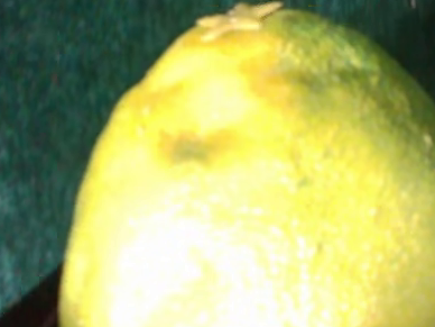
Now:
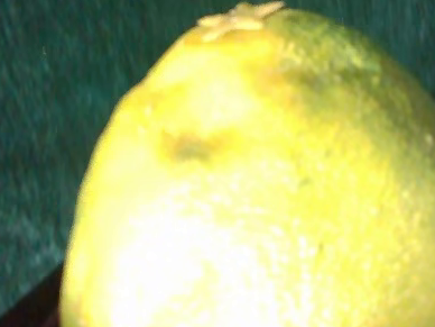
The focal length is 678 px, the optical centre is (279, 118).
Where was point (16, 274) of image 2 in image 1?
out of view
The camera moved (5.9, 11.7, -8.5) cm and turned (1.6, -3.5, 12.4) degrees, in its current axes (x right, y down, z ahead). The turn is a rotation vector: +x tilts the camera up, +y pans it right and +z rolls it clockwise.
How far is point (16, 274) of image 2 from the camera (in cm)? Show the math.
In image 1: out of view, so can't triangulate
Depth ~ 32.8 cm
